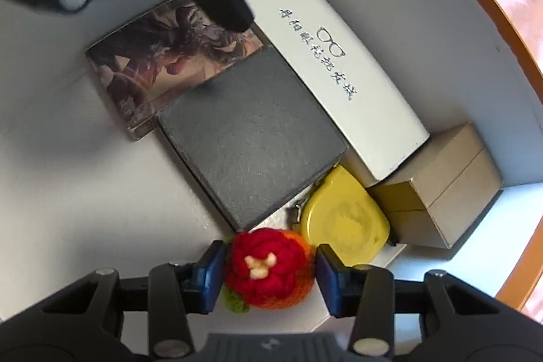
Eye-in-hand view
Width across the red knitted flower, please.
around 0.029 m

Which is at less depth: the red knitted flower or the box at pixel <435, 196>?
the red knitted flower

I'm wondering how far the red knitted flower at pixel <264, 262> is from the box at pixel <435, 196>.
around 0.095 m

